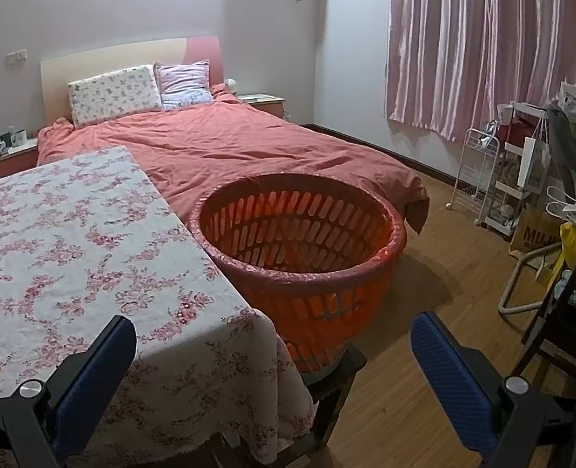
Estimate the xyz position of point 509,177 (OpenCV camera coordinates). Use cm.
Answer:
(135.7, -33.0, 170.0)

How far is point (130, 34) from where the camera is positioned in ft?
6.581

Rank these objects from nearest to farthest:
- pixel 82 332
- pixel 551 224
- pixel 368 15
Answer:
pixel 82 332
pixel 551 224
pixel 368 15

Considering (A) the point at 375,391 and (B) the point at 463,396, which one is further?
(A) the point at 375,391

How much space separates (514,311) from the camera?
1.154m

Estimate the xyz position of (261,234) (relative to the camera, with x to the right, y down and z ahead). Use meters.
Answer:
(-0.044, 0.000, 0.560)

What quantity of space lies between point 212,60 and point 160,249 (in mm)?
2573

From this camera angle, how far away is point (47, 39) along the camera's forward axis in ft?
5.338

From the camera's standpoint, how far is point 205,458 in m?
0.501

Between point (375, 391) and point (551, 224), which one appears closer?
point (375, 391)

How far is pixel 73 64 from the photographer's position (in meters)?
1.802

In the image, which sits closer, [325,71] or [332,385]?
[332,385]

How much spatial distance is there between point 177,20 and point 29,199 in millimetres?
2443

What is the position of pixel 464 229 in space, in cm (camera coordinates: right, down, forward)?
(104.8, -1.7, 179.2)

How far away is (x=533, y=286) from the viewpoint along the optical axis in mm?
1333

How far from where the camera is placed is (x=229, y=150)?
4.647 ft

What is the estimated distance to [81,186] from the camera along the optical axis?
1.514 feet

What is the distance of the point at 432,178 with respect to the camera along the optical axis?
2.465 meters

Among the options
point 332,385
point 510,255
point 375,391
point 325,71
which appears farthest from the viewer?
point 325,71

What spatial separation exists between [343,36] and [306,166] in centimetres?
227.1

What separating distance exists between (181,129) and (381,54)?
1.864 m

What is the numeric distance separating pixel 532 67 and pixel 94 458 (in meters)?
2.518

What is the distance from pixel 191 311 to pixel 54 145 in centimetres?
189.6
